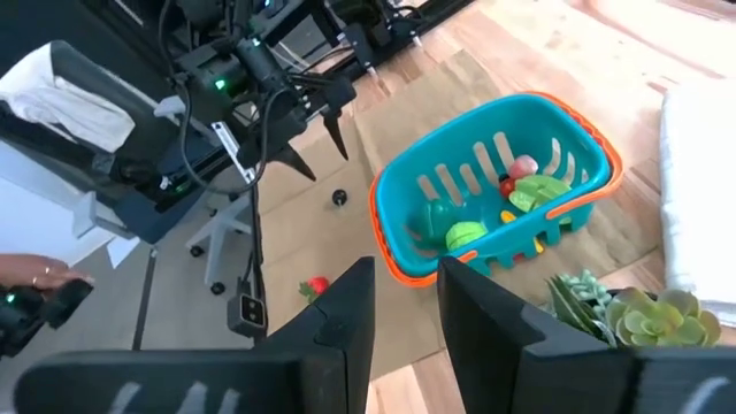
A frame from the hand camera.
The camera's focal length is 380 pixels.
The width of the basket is 174 mm.
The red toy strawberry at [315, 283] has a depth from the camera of 510 mm.
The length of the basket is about 243 mm.
